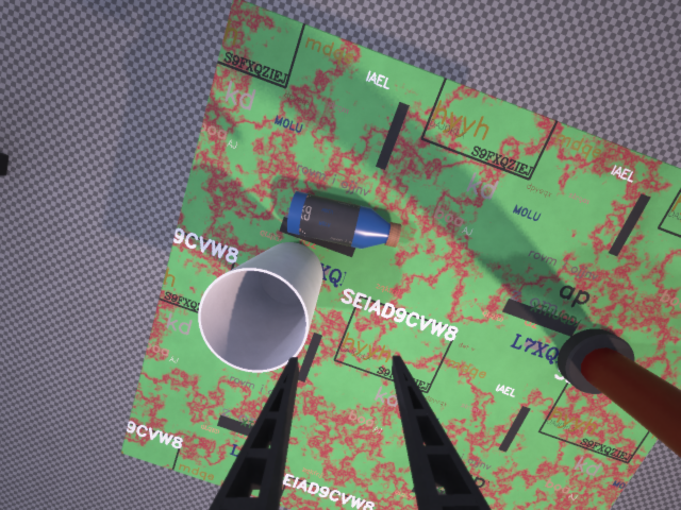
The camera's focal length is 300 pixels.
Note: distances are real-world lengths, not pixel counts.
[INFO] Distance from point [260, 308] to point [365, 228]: 165 mm
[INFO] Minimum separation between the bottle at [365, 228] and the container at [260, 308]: 16 mm
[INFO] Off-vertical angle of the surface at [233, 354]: 1°
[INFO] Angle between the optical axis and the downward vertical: 12°
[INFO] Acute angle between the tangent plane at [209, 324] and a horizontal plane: 89°
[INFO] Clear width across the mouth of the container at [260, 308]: 93 mm
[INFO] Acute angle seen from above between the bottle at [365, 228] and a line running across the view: 13°
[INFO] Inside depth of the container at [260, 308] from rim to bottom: 158 mm
